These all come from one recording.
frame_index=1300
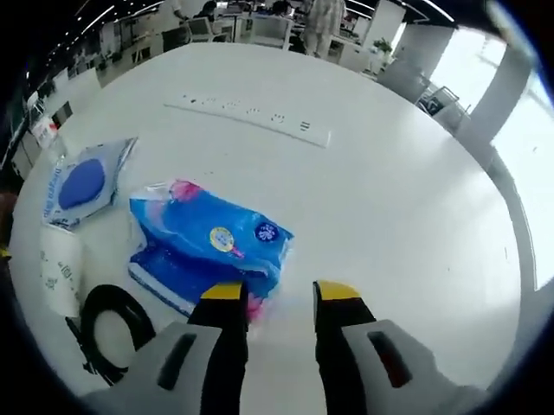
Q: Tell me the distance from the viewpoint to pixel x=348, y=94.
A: 37.9 cm
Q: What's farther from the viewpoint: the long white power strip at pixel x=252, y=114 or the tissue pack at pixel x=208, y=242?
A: The long white power strip
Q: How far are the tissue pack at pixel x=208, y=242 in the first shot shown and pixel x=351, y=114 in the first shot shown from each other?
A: 34.7 cm
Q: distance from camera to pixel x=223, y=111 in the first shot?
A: 24.9 cm
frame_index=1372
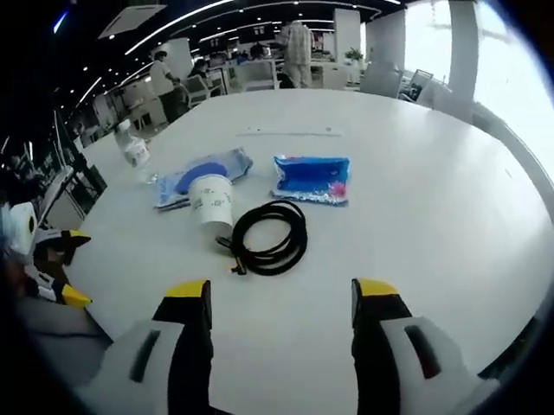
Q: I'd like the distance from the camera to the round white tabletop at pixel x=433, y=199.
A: 25.9 cm
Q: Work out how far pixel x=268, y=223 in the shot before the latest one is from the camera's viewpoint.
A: 14.8 cm
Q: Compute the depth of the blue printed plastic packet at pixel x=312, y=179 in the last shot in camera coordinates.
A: 29.8 cm
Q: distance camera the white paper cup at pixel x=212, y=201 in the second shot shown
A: 23.1 cm
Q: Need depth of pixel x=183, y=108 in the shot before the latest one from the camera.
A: 24.4 cm
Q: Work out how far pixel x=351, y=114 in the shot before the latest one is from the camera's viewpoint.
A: 31.6 cm
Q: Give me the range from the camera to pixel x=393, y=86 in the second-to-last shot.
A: 122.4 cm
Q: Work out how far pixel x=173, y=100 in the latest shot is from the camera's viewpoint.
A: 261.7 cm
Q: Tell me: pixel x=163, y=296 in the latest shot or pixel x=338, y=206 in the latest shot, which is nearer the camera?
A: Pixel x=163, y=296 in the latest shot
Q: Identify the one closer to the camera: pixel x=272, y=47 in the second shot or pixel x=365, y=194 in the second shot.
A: Pixel x=365, y=194 in the second shot
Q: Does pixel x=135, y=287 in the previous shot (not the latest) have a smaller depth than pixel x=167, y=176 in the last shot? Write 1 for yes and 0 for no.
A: 1
